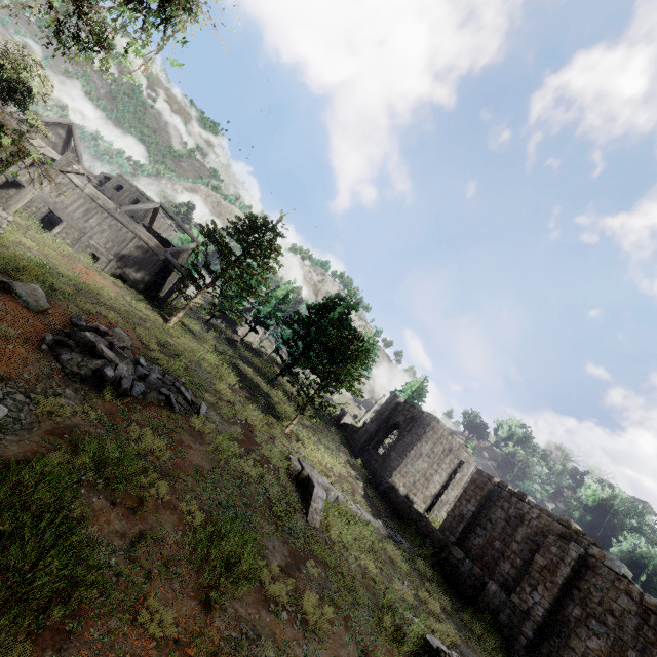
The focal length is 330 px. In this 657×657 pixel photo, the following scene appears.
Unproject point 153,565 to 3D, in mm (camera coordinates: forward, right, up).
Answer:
(6707, -3574, -4831)

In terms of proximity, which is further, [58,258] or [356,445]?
[356,445]

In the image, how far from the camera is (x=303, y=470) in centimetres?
1492

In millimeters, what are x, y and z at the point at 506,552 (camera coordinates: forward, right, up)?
(16109, 8734, -11000)

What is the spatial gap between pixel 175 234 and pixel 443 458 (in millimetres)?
43892

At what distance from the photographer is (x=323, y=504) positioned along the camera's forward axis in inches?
542

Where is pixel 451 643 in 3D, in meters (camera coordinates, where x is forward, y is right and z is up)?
(11.38, 4.25, -10.90)

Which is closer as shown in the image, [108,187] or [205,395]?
[205,395]

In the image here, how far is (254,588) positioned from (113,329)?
36.3ft

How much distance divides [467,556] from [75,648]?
1826cm

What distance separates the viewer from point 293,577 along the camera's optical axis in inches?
366

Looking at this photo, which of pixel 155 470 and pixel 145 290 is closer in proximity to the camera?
pixel 155 470

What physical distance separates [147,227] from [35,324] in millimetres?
25603

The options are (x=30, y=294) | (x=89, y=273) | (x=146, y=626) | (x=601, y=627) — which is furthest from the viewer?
(x=89, y=273)

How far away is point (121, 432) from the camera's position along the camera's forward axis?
9344 mm

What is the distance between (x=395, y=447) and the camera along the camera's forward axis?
2553 cm

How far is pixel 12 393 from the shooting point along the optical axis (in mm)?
7824

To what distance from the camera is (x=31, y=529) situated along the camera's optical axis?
566cm

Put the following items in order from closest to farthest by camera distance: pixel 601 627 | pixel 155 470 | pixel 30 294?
pixel 155 470 → pixel 30 294 → pixel 601 627

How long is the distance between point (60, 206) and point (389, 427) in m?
30.4

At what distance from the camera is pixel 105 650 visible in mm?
4957

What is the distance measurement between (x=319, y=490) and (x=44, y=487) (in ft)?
33.5

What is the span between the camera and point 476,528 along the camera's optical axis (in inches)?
707
